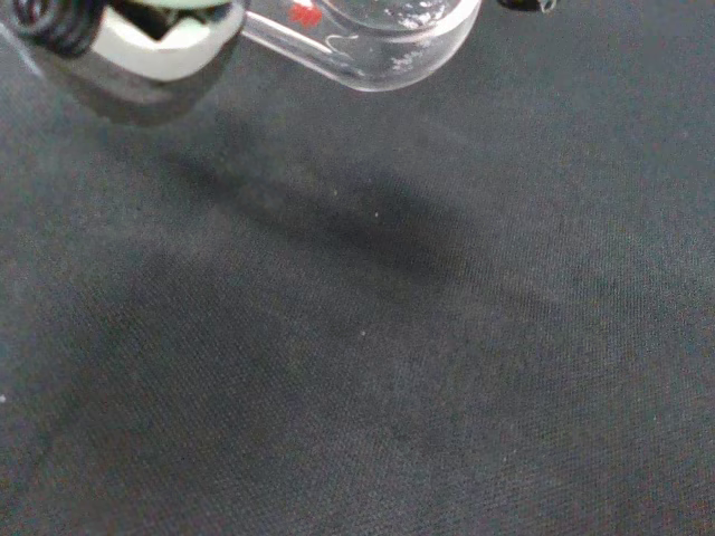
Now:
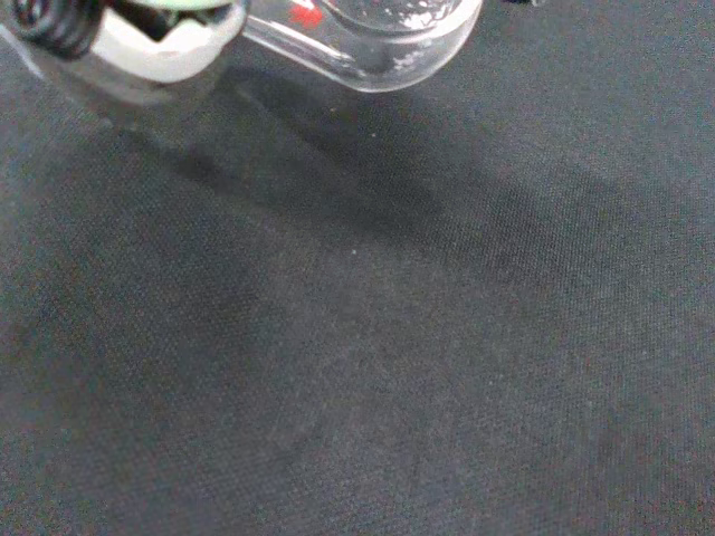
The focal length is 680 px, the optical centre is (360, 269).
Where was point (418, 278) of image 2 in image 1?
[427, 355]
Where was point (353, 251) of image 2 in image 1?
[362, 330]
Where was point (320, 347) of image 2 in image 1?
[334, 432]
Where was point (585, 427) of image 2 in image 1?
[602, 499]
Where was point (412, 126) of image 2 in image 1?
[413, 204]
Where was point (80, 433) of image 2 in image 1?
[103, 535]
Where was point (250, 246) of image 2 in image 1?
[262, 333]
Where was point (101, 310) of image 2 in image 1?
[119, 408]
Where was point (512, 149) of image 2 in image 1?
[510, 220]
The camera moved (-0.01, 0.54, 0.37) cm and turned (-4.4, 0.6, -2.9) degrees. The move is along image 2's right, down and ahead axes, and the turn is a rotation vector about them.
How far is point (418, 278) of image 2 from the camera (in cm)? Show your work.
In image 1: (427, 355)
Lens distortion: small
Corrected for the turn = (427, 355) rotated by (4.4, -0.6, 2.9) degrees = (416, 305)
Disparity in y = 305 − 278 = 27 px
Pixels from centre = 305 − 269 = 36 px
Depth = (focal length × move down − pixels from centre × move ahead) / disparity = (680 × 0.54 − 36 × 0.37) / 27 = (367.2 − 13.32) / 27 = 353.88 / 27 = 13.1 cm
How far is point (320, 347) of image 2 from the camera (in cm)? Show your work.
In image 1: (334, 432)
Lens distortion: small
Corrected for the turn = (334, 432) rotated by (4.4, -0.6, 2.9) degrees = (321, 376)
Disparity in y = 376 − 347 = 29 px
Pixels from centre = 376 − 269 = 107 px
Depth = (focal length × move down − pixels from centre × move ahead) / disparity = (680 × 0.54 − 107 × 0.37) / 29 = (367.2 − 39.59) / 29 = 327.61 / 29 = 11.3 cm
